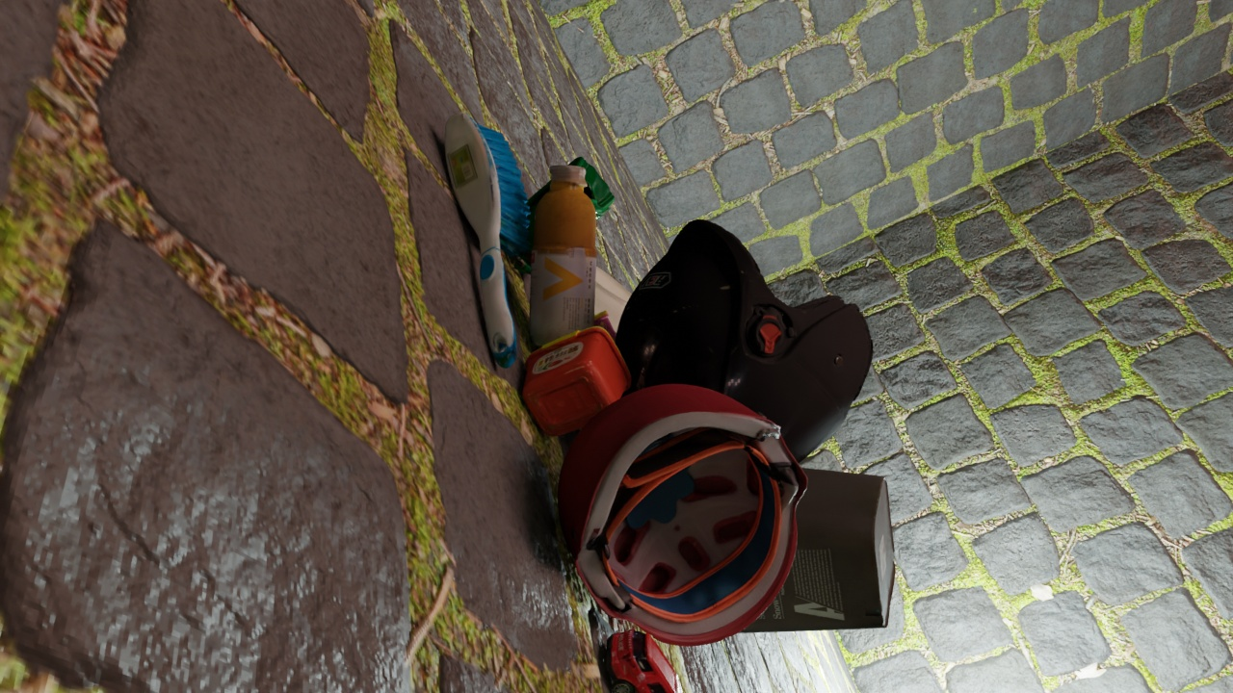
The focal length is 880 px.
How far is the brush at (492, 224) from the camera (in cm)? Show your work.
Edge pixels: (458, 114), (515, 362)
Actual size across the line of sight: about 25.2 cm
Apparent size = sqrt((515 - 458)^2 + (362 - 114)^2) = 254 px
Distance from the camera = focal length * actual size / apparent size = 880 * 25.2 / 254 = 87.3 cm
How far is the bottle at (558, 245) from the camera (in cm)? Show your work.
Edge pixels: (566, 165), (559, 338)
Actual size across the line of sight: about 18.0 cm
Apparent size = sqrt((566 - 559)^2 + (338 - 165)^2) = 173 px
Distance from the camera = focal length * actual size / apparent size = 880 * 18.0 / 173 = 91.6 cm
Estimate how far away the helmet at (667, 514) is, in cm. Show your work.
Edge pixels: (682, 384), (682, 645)
Actual size across the line of sight: about 22.9 cm
Apparent size = 645 - 384 = 261 px
Distance from the camera = focal length * actual size / apparent size = 880 * 22.9 / 261 = 77.2 cm
